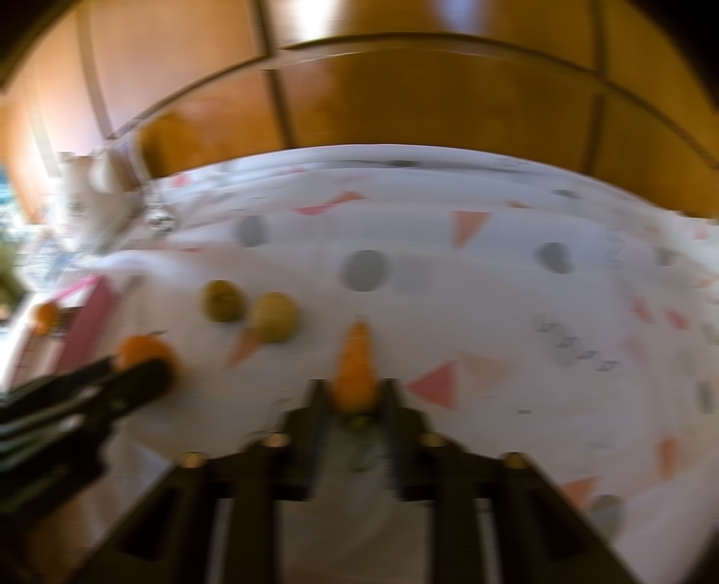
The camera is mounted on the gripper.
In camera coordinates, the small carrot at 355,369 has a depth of 4.7 inches.
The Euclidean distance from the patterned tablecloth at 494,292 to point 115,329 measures 11.1 inches.
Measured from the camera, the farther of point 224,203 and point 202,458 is point 224,203.
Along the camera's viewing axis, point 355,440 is 4.4 inches out.
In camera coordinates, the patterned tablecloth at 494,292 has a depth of 5.9 inches.
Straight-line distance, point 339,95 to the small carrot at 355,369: 11.7 inches.
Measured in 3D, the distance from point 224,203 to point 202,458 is 11.4 inches.
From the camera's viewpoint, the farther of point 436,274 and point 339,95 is point 339,95.
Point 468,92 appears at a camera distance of 8.1 inches.
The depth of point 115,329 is 6.5 inches.
